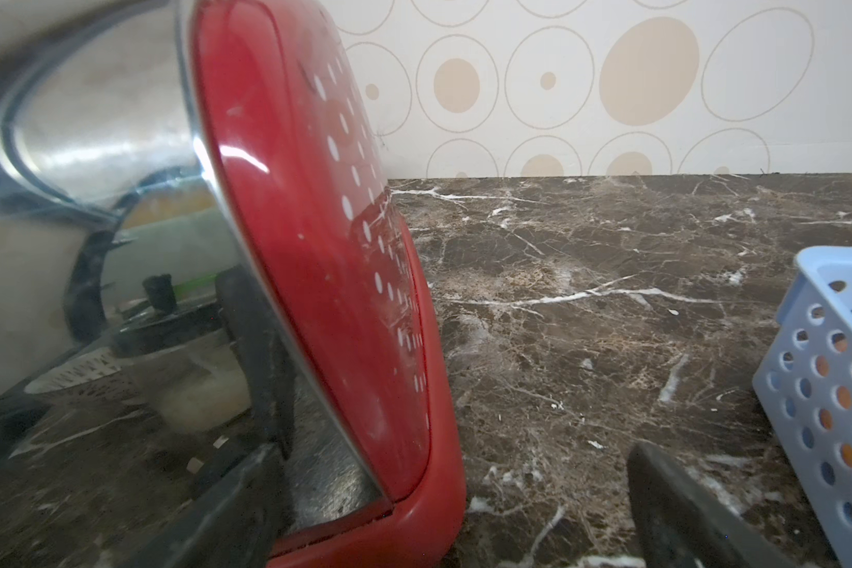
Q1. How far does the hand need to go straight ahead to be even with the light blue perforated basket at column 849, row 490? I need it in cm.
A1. 2.0

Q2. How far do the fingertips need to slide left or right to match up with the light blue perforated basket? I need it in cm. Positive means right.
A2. +15.1

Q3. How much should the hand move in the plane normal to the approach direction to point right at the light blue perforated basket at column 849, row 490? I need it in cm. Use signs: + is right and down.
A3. (+15.1, +4.5)

